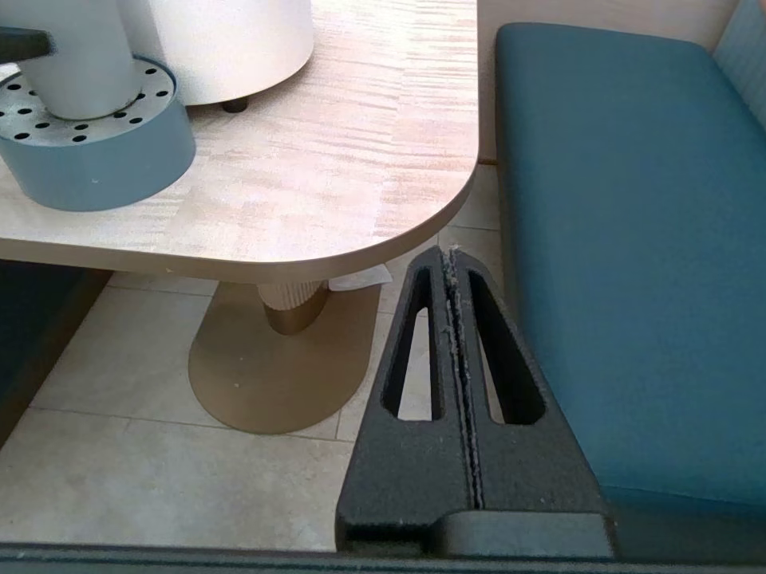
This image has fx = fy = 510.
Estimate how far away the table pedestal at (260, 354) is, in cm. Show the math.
Actual span: about 38.3 cm
Opposite edges: (190, 350), (367, 362)
Apparent span = sqrt((367 - 190)^2 + (362 - 350)^2) = 177 px
Depth = focal length * actual span / apparent span = 510 * 38.3 / 177 = 110.4 cm
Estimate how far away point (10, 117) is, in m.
0.311
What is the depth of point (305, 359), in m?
1.091
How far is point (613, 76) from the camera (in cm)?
106.2
